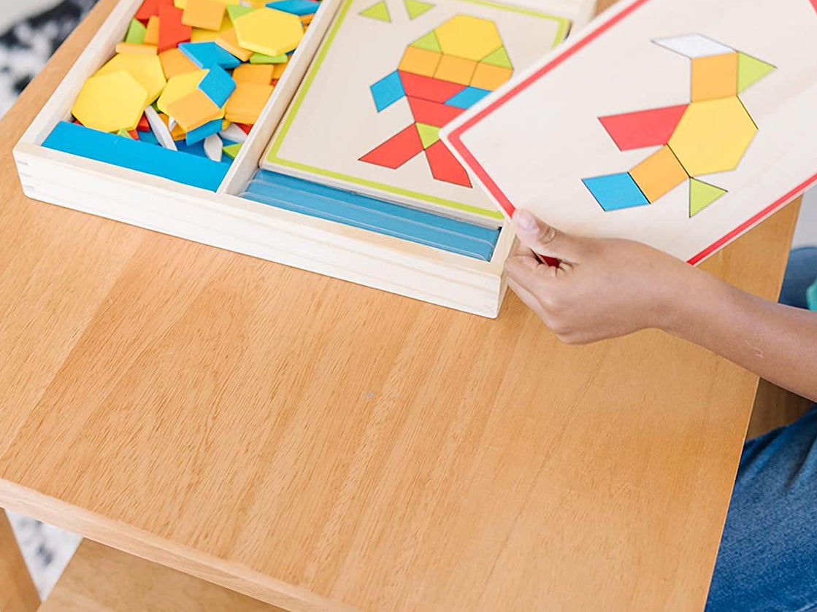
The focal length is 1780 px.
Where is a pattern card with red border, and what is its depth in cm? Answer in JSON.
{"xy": [681, 104], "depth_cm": 94.2}
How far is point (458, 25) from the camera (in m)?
1.203
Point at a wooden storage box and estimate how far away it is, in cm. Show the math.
Pixel: (266, 219)
Edge pixels: (17, 164), (591, 12)
Size in pixels = √((591 − 17)² + (164 − 12)²) = 594 px
Actual size ≈ 35.7 cm
Distance from the camera = focal length × actual size ÷ size in pixels = 1780 × 35.7 ÷ 594 = 107.0 cm
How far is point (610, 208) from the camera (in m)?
0.990
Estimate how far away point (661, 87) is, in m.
0.934
